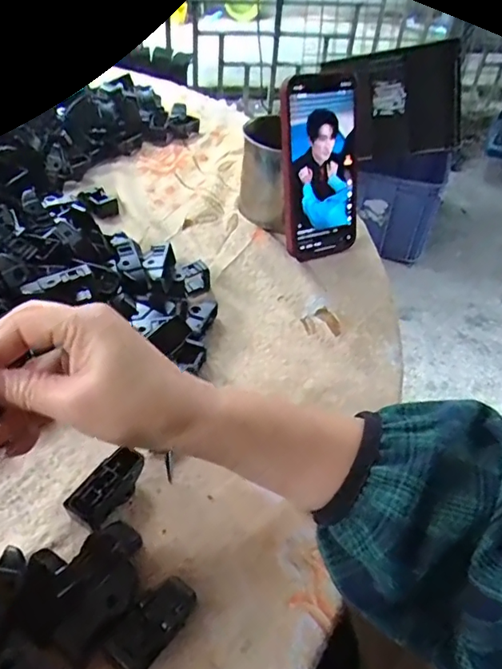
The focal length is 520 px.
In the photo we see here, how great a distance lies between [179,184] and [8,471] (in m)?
0.385

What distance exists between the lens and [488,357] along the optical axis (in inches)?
65.13

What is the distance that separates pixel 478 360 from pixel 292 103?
138.2 centimetres

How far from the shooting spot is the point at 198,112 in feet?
2.505

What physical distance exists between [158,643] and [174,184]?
482 millimetres

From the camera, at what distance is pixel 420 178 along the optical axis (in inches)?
74.43

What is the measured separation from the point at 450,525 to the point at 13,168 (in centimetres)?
50.5

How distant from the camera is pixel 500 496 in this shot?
276mm

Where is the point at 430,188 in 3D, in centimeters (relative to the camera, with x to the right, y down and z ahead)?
(63.0, -51.5, 184.1)

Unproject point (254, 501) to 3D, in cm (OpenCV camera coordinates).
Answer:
(0.2, 10.2, 32.0)

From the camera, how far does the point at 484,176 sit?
8.659ft

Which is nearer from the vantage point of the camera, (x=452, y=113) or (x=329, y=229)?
(x=329, y=229)

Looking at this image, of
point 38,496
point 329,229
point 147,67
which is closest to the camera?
point 38,496

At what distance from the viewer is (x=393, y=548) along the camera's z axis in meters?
0.262

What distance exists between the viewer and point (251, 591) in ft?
0.930

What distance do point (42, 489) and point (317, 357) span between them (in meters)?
0.219

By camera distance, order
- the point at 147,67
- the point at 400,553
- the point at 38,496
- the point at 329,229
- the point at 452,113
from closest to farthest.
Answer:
the point at 400,553 < the point at 38,496 < the point at 329,229 < the point at 452,113 < the point at 147,67

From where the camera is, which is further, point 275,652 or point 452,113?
point 452,113

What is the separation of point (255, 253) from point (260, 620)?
13.15 inches

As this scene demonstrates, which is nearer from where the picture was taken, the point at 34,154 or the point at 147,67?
the point at 34,154

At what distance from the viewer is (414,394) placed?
1535 mm

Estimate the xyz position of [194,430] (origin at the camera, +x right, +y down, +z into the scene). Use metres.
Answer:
(-0.027, 0.047, 0.254)

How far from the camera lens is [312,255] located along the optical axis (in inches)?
20.22
